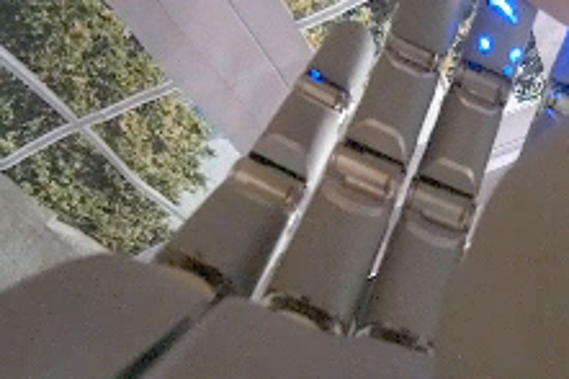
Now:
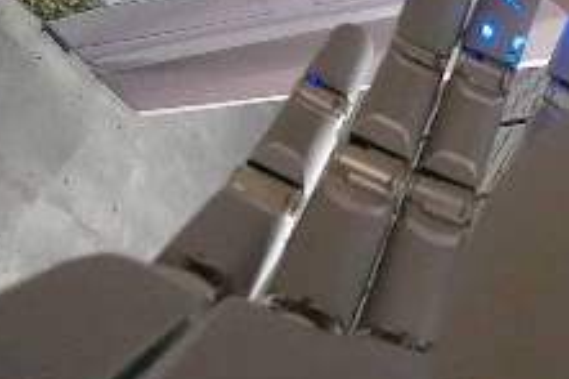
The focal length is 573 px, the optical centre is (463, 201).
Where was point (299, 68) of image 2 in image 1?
hidden
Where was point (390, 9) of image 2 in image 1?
hidden
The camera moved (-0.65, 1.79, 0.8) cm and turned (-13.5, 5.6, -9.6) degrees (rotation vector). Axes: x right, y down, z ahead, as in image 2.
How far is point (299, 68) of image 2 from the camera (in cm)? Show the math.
In image 1: hidden, so can't triangulate
Depth ≈ 81.9 cm
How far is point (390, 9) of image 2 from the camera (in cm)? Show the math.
In image 1: hidden, so can't triangulate
Depth ≈ 74.0 cm
